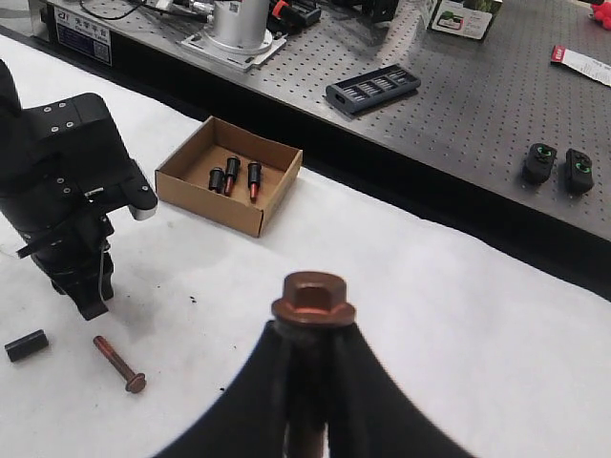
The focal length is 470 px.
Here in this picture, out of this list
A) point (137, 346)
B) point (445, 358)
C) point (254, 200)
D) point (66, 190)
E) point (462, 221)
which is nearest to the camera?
point (66, 190)

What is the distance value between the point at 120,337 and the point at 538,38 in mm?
1151

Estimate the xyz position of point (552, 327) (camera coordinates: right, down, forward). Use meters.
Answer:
(0.310, 0.153, 0.605)

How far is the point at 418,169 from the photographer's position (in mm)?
711

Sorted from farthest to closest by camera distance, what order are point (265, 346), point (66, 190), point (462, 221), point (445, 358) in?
point (462, 221) → point (445, 358) → point (66, 190) → point (265, 346)

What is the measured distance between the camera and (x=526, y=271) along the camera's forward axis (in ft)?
2.18

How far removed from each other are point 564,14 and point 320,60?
2.917 feet

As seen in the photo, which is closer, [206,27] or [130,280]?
[130,280]

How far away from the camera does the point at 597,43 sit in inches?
48.13

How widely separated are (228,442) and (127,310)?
0.48 m

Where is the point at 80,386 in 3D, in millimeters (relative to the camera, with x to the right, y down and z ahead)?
(-214, 165, 437)

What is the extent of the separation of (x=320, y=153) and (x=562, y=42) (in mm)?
806

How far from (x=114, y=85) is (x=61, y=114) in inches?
17.30

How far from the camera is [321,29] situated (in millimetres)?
935

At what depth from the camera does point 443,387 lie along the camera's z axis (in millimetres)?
516

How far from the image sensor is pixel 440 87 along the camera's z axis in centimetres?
87.4

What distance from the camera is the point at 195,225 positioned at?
596mm

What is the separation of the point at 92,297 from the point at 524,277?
0.55 metres

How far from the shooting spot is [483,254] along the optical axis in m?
0.67

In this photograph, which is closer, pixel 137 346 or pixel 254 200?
pixel 137 346

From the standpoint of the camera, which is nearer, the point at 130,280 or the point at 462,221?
the point at 130,280

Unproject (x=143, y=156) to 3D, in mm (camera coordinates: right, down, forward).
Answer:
(-236, -75, 661)

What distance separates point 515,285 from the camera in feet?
2.10
